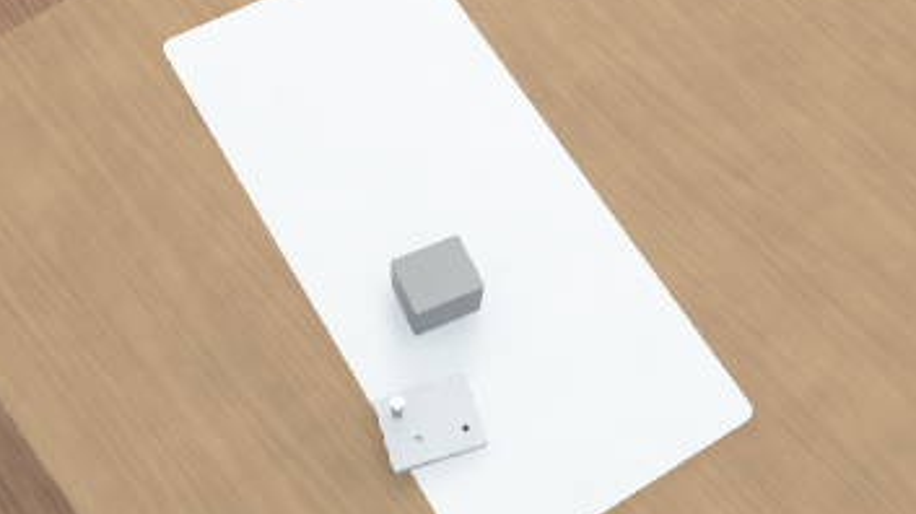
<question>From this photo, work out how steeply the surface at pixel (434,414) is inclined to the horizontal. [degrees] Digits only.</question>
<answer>0</answer>
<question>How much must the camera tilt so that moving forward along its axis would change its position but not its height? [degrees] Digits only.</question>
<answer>66</answer>
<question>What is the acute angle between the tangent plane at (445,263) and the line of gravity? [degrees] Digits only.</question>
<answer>90</answer>
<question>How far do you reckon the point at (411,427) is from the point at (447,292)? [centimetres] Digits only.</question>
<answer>9.5</answer>
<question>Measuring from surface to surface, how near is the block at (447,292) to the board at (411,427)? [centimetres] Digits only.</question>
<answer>3.9</answer>
